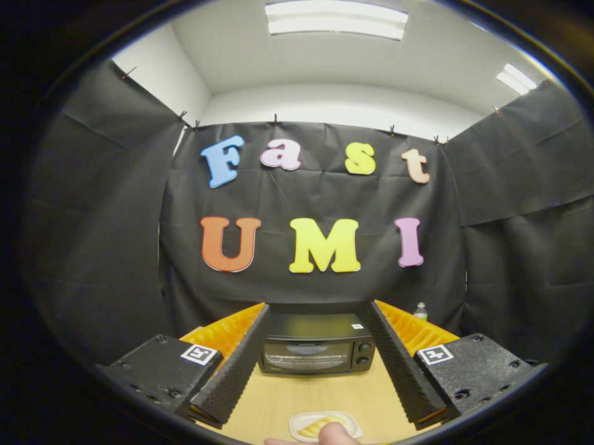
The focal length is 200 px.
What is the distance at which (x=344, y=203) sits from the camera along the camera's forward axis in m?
1.05

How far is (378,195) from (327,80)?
6.380ft

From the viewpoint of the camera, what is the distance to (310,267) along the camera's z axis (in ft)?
3.05

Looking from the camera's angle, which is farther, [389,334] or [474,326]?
[474,326]

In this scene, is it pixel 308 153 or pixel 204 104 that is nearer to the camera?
pixel 308 153

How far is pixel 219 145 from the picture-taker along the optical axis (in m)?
1.15

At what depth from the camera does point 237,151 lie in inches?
45.29

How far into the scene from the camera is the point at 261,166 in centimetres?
111.4

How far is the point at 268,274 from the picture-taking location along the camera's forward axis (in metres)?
0.91

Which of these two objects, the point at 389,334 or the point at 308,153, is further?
the point at 308,153

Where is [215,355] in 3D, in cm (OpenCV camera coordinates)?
(-3.9, 6.7, 6.6)

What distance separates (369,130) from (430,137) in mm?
580

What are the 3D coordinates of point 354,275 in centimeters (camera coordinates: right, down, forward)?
(27.1, 29.2, 91.3)

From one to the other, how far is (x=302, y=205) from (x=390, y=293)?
27.05 inches

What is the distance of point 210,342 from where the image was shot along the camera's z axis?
8.5cm

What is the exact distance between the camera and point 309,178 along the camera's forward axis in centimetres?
108.6

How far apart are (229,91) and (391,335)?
2.85 m
